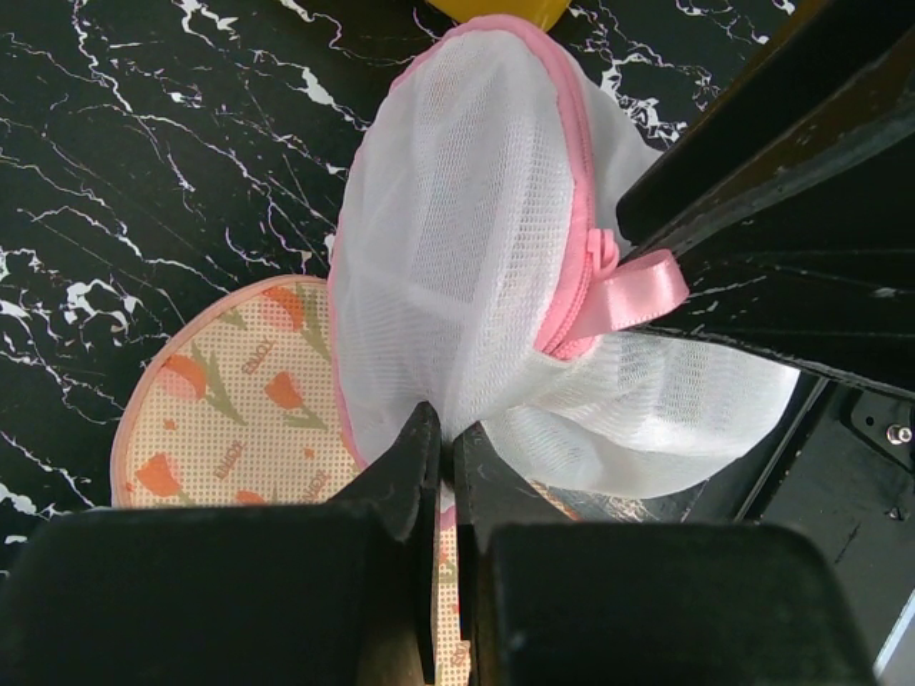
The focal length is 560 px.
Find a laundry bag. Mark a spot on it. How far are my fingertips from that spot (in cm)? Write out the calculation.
Where the fingertips would meet: at (452, 420), depth ≈ 14.9 cm
Laundry bag: at (488, 292), depth ≈ 11.5 cm
Ahead = object depth − fingertip depth = 11.5 − 14.9 = -3.4 cm
Right of the fingertips ≈ 0.8 cm
Down from the fingertips ≈ -3.1 cm
Total distance = √(ahead² + right² + down²) = √((-3.4)² + 0.8² + (-3.1)²) = 4.7 cm
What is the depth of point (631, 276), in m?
0.108
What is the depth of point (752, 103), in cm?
11.3
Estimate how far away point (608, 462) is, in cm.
18.6
